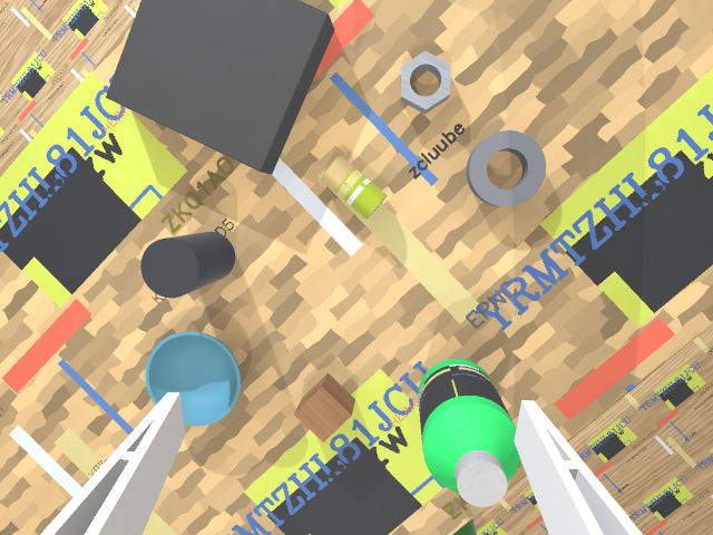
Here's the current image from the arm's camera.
In image terms, is the cube at x=325, y=407 left of the end effector? Write 1 for yes and 0 for no.
1
In image terms, is the nut at x=426, y=66 left of the end effector? Write 1 for yes and 0 for no.
0
In image terms, is the bowl at x=195, y=376 left of the end effector? Write 1 for yes and 0 for no.
1
In image terms, is the cylinder at x=186, y=263 left of the end effector? Write 1 for yes and 0 for no.
1
In image terms, is the bottle at x=467, y=431 left of the end effector? Write 1 for yes and 0 for no.
0
In image terms, is the roll of tape at x=527, y=158 left of the end effector? Write 1 for yes and 0 for no.
0
How far are the pincers' tips from the battery at x=353, y=187? Reply in plain English.
From the fingertips, the distance to the battery at x=353, y=187 comes to 0.271 m.
